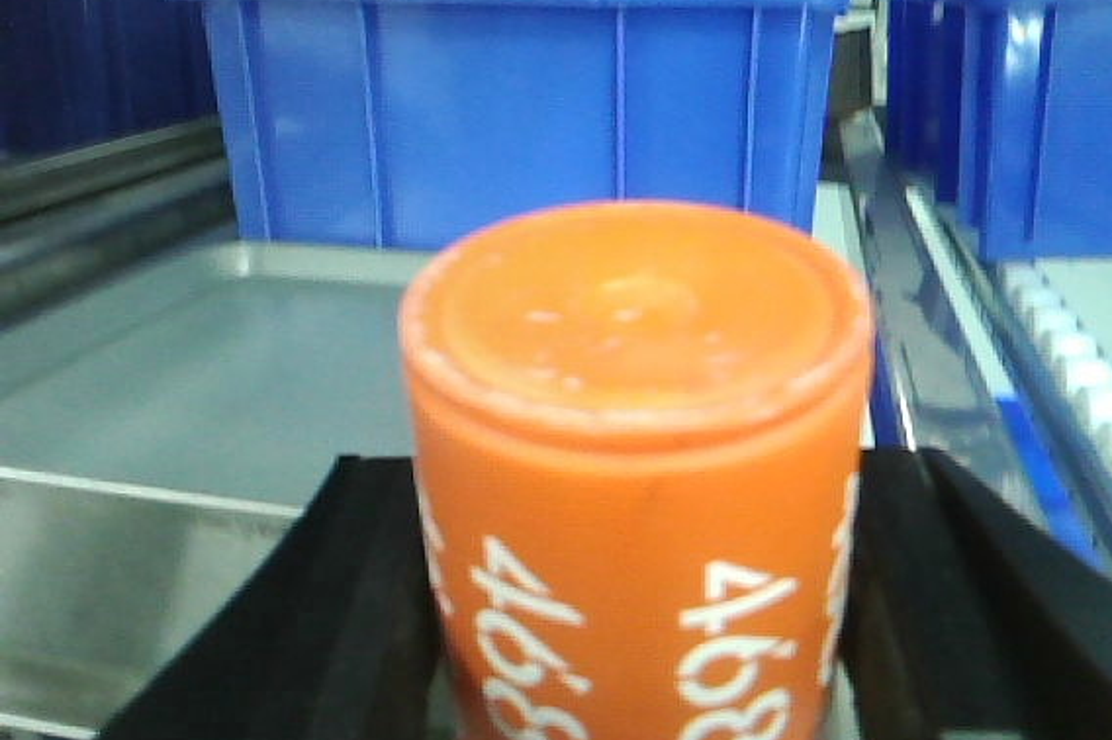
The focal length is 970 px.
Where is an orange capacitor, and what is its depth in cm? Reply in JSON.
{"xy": [637, 461], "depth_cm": 7.3}
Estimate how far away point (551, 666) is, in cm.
8.1
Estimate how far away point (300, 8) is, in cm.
50.9
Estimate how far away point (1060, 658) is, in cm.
7.3
